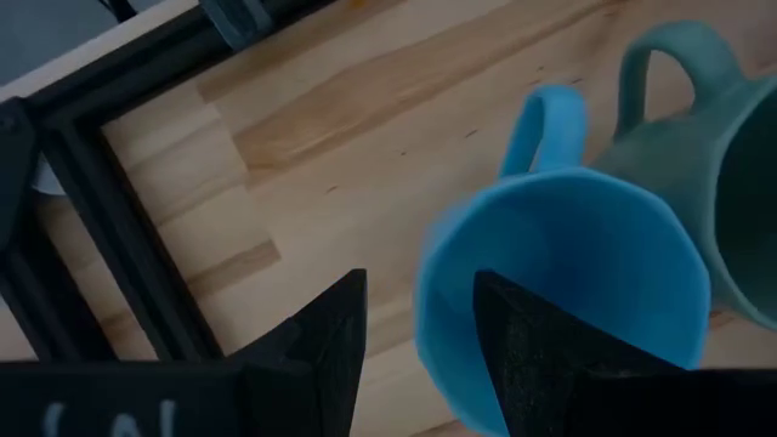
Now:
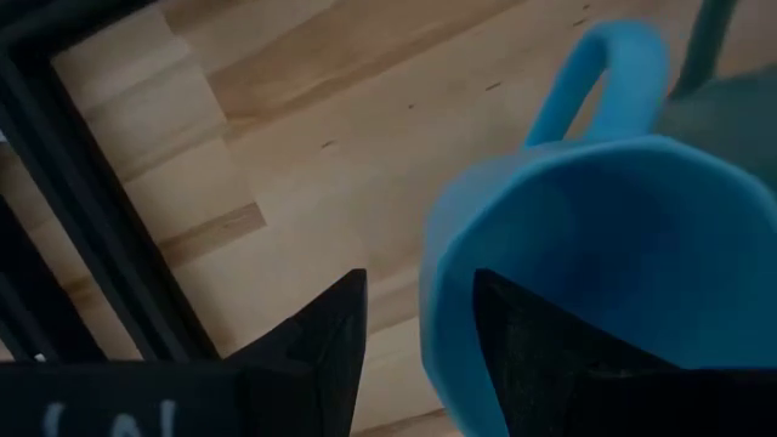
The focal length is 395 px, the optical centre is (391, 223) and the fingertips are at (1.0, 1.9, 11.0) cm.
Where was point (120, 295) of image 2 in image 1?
[154, 324]
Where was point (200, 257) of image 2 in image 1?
[223, 290]
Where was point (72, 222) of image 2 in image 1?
[115, 260]
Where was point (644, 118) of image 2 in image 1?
[572, 154]
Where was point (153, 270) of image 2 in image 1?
[182, 302]
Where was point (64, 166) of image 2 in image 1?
[111, 214]
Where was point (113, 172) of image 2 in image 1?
[149, 219]
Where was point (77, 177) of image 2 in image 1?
[121, 223]
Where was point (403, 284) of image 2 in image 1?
[401, 309]
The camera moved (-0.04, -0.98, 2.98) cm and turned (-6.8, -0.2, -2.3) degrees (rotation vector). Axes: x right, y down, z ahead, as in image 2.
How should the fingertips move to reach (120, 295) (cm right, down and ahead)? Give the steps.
In image 1: (154, 324)
Lens distortion: small
Corrected for the turn = (154, 324) rotated by (6.8, 0.2, 2.3) degrees = (158, 266)
Parallax in x = 158 − 120 = 38 px
Pixels from centre = 158 − 391 = -233 px
Depth = (focal length × move right − pixels from centre × move ahead) / parallax = (395 × (-0.04) − (-233) × 2.98) / 38 = (-15.8 − (-694.34)) / 38 = 678.54 / 38 = 17.9 cm
Right of the camera ≈ -12.5 cm
Down from the camera ≈ 3.3 cm
Offset = (right, down, depth) − fingertips = (-12.5, 3.3, 17.9) − (1.0, 1.9, 11.0) = (-13.5, 1.4, 6.9) cm
Between the fingers? no
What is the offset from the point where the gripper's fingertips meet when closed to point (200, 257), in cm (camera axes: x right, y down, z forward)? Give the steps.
In image 1: (223, 290)
Lens distortion: small
Corrected for the turn = (223, 290) rotated by (6.8, 0.2, 2.3) degrees = (225, 236)
Parallax in x = 225 − 200 = 25 px
Pixels from centre = 225 − 391 = -166 px
Depth = (focal length × move right − pixels from centre × move ahead) / parallax = (395 × (-0.04) − (-166) × 2.98) / 25 = (-15.8 − (-494.68)) / 25 = 478.88 / 25 = 19.2 cm
Right of the camera = (x − centre x) × depth / focal length = (200 − 391) × 19.2 / 395 = -9.3 cm
Down from the camera = (y − centre y) × depth / focal length = (257 − 223) × 19.2 / 395 = 1.7 cm
Offset = (right, down, depth) − fingertips = (-9.3, 1.7, 19.2) − (1.0, 1.9, 11.0) = (-10.3, -0.2, 8.2) cm
Between the fingers? no
